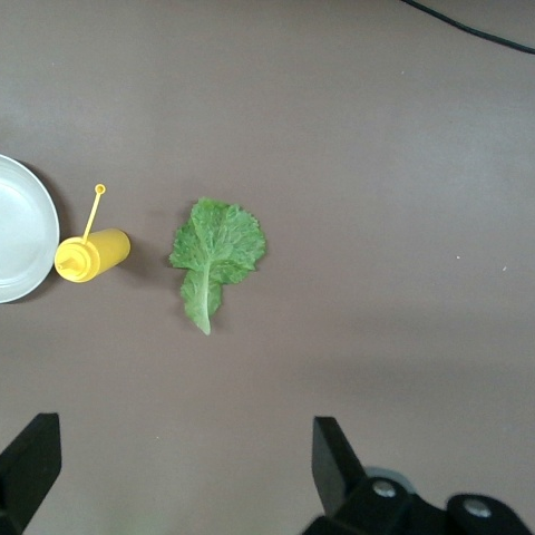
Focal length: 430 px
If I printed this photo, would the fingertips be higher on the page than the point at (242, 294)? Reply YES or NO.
NO
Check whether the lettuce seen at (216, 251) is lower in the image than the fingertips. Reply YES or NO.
NO
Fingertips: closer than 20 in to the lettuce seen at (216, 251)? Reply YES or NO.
YES
